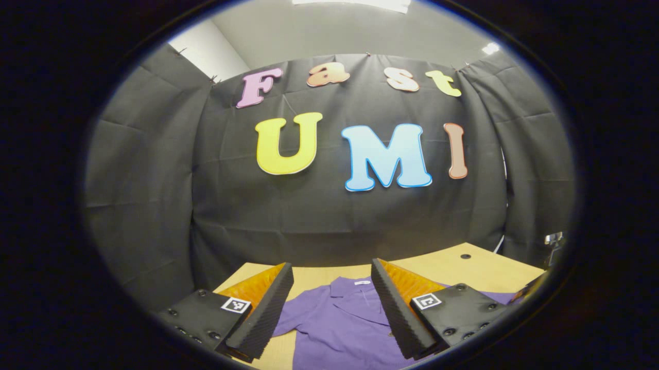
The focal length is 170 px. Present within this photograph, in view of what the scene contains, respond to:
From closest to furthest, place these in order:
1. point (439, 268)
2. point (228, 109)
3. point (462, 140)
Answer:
point (439, 268) < point (462, 140) < point (228, 109)

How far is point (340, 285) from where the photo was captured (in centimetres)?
48.5

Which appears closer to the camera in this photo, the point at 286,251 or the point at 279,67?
the point at 286,251

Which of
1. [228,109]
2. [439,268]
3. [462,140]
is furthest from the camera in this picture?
[228,109]

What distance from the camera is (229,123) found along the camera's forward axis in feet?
2.57

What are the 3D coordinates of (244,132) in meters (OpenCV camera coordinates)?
(-0.465, -0.344, 0.763)

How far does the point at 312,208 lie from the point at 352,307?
1.489 feet

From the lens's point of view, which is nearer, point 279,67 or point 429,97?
point 429,97

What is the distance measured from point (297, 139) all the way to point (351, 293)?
2.536 ft

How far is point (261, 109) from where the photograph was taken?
2.593 ft

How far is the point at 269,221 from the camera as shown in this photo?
2.256ft

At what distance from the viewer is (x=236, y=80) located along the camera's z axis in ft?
2.77

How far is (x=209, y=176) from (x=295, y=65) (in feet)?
3.39

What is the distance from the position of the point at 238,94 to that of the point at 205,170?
623 mm

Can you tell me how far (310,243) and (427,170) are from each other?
62.4 centimetres

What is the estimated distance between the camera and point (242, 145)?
29.33 inches

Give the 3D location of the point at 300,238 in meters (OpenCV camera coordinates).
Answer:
(-0.128, 0.249, 0.677)

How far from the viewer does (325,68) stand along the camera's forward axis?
828mm

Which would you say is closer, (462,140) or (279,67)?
(462,140)

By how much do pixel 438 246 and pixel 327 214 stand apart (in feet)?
1.92

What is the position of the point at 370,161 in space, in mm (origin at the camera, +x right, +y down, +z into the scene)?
(167, -123, 655)

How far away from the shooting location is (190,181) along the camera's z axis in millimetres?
740

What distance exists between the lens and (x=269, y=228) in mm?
688
